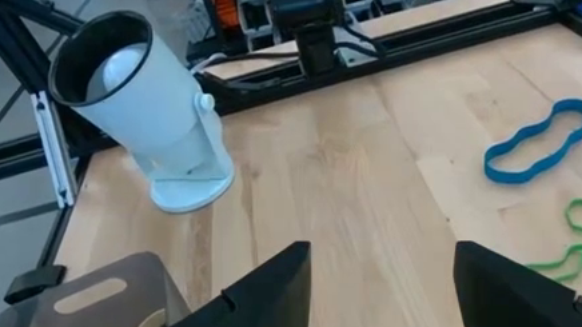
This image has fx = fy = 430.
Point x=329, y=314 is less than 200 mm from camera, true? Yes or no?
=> no
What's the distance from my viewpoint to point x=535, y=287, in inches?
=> 2.8
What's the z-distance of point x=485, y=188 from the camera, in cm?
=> 41.4
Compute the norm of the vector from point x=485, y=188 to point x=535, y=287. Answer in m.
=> 0.374
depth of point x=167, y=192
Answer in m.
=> 0.527
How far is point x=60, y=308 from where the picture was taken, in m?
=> 0.370
